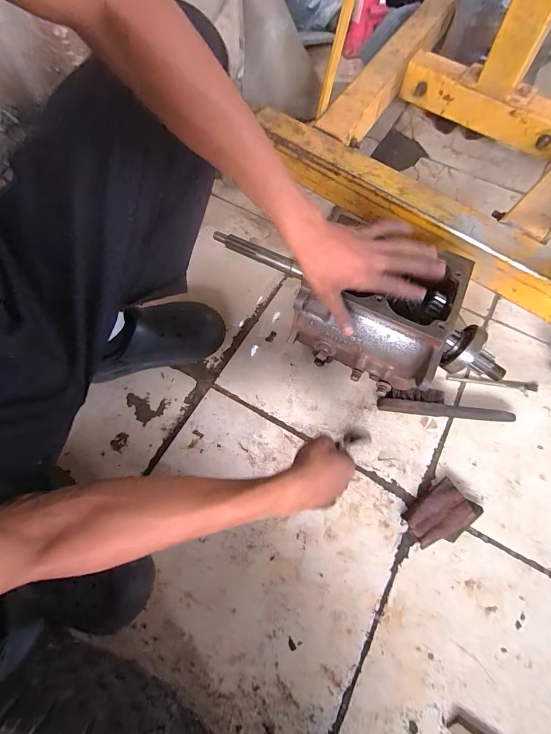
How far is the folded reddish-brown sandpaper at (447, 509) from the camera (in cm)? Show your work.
Opposite edges: (414, 543), (463, 495)
Physical span parallel to the image plane ≈ 10.8 cm
Span in the image = √((463 − 414)² + (543 − 495)²) = 69 px
Focal length ≈ 340 px
Distance = focal length × physical span ÷ span in the image = 340 × 10.8 ÷ 69 = 53.2 cm
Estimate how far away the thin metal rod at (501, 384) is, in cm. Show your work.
Opposite edges: (446, 380), (538, 388)
Physical span parallel to the image plane ≈ 17.2 cm
Span in the image = √((538 − 446)² + (388 − 380)²) = 92 px
Distance = focal length × physical span ÷ span in the image = 340 × 17.2 ÷ 92 = 63.6 cm
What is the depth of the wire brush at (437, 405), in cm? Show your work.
Opposite edges: (377, 400), (515, 414)
Physical span parallel to the image plane ≈ 24.4 cm
Span in the image = √((515 − 377)² + (414 − 400)²) = 139 px
Distance = focal length × physical span ÷ span in the image = 340 × 24.4 ÷ 139 = 59.7 cm
